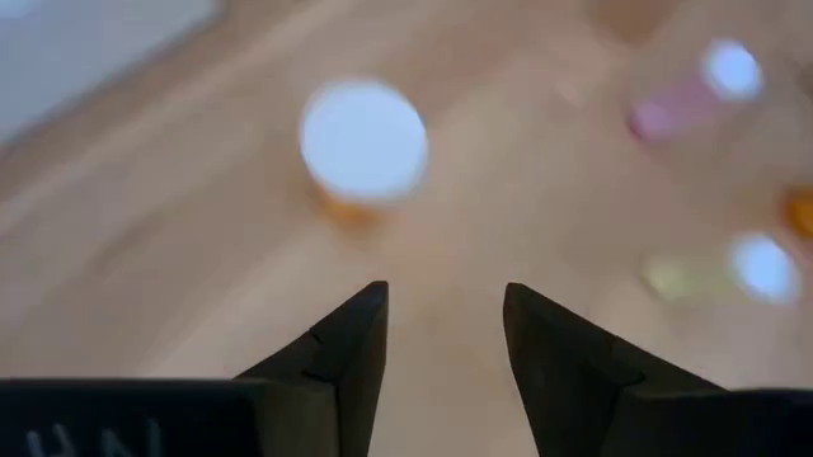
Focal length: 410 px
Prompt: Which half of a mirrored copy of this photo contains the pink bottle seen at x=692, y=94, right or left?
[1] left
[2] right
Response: 1

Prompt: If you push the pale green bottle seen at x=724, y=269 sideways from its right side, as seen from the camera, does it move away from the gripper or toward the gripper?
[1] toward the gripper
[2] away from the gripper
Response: 1

